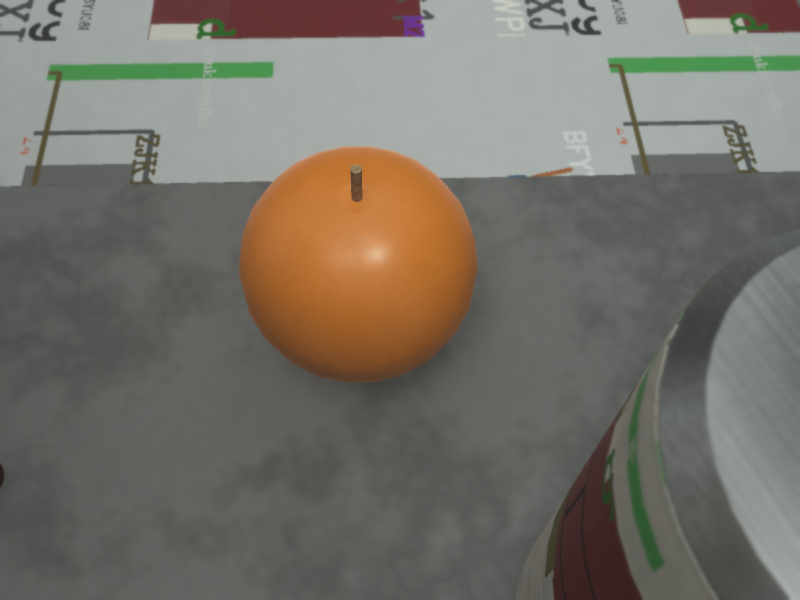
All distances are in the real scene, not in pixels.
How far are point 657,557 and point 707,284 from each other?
0.034 meters

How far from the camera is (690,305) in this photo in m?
0.101

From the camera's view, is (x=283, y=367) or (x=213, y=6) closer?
(x=283, y=367)

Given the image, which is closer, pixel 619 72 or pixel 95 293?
pixel 95 293

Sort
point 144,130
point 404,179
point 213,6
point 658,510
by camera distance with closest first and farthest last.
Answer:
point 658,510 → point 404,179 → point 144,130 → point 213,6

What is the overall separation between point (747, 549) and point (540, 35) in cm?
24.5

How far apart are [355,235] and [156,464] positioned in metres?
0.082

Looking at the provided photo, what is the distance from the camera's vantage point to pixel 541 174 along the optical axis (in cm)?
26.3

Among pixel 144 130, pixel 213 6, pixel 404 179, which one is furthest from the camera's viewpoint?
pixel 213 6

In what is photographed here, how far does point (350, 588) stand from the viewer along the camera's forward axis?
0.647 feet

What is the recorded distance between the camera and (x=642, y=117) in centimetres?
27.7

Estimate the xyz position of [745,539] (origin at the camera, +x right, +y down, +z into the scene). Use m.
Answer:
(0.035, 0.024, 0.083)

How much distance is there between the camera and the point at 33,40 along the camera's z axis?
0.947 feet

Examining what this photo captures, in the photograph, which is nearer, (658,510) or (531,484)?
(658,510)

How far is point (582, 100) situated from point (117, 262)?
16.0 cm

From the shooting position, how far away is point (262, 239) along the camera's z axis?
0.628 feet

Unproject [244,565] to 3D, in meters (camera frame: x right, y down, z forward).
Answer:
(-0.038, 0.064, 0.199)

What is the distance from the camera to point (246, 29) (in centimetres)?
29.4

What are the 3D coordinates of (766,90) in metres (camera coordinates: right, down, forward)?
(0.127, -0.072, 0.285)

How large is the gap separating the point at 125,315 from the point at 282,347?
61 millimetres

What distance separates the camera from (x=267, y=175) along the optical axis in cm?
26.0

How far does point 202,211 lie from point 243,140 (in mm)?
30

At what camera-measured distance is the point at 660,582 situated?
0.318 feet
